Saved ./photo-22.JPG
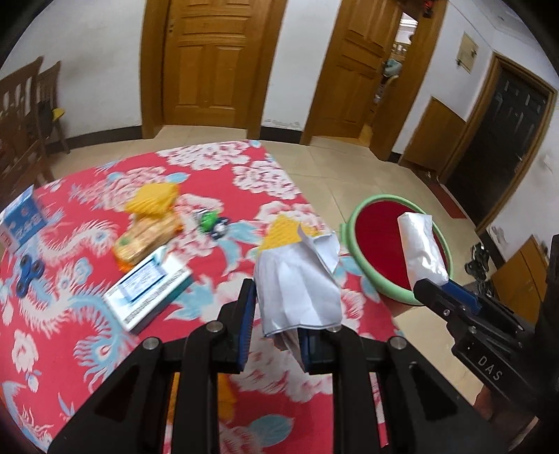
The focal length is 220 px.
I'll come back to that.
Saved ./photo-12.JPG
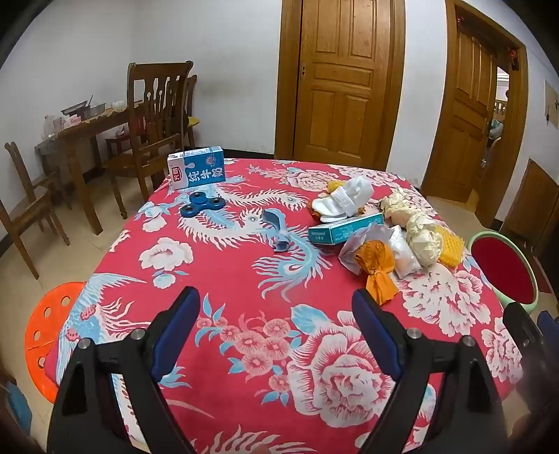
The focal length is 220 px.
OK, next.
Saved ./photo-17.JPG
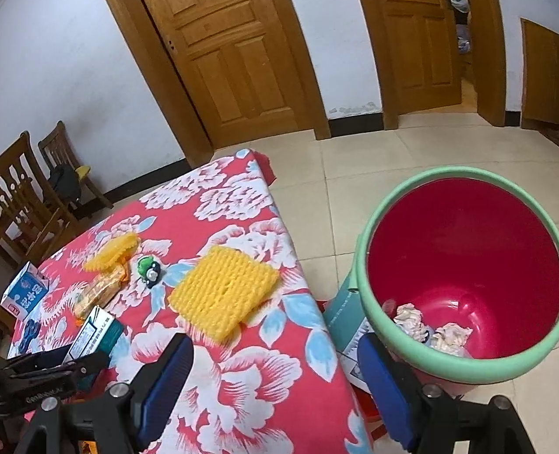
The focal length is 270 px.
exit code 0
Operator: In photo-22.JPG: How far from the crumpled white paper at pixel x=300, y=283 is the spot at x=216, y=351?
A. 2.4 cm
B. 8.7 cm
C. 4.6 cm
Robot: C
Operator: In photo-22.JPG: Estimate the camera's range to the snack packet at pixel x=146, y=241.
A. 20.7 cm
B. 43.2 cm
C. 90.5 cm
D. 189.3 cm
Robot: A
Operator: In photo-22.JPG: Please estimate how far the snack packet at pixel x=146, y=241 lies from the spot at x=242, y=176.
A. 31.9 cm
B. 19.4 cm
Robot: B
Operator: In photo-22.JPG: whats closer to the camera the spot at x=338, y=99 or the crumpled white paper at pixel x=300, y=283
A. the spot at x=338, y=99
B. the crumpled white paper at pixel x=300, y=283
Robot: B
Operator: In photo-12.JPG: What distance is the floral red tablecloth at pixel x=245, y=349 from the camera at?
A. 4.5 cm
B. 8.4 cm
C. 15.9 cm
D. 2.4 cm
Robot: C
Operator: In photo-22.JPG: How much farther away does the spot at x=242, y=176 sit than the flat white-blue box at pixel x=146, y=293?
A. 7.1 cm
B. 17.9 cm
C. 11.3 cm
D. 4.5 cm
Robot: B
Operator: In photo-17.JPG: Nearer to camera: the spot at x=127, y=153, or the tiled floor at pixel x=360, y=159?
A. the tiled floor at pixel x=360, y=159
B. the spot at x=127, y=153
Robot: A
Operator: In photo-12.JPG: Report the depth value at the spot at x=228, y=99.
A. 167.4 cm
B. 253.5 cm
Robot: A
